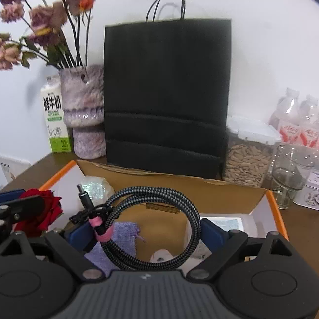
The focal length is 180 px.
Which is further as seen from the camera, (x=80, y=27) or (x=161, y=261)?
(x=80, y=27)

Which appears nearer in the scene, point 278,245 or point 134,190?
point 278,245

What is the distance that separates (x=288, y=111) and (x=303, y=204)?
207mm

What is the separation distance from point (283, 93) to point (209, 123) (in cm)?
23.0

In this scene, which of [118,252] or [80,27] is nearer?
[118,252]

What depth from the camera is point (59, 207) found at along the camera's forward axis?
0.547 ft

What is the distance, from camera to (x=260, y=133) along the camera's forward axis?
306 millimetres

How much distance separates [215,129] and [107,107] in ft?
0.747

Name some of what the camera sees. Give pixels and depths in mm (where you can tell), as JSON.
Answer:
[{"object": "open cardboard box", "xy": [276, 216], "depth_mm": 193}, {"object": "coiled cable", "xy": [154, 228]}, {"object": "purple cloth", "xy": [122, 240], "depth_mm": 233}, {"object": "black bag", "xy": [165, 97], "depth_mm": 336}, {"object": "pink tie", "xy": [103, 234]}]

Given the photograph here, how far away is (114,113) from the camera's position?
1.245 feet

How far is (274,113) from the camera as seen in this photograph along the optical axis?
36.7cm

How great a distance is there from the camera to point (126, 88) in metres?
0.349

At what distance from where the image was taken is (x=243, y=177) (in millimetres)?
359

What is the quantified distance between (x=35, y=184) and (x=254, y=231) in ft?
1.457

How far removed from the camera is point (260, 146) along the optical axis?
318 mm

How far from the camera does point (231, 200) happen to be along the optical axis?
0.267 metres

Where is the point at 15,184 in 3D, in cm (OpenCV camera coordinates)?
(-36.0, 5.4, 35.0)

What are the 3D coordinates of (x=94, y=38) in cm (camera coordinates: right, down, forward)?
(-17.2, -34.4, 40.3)
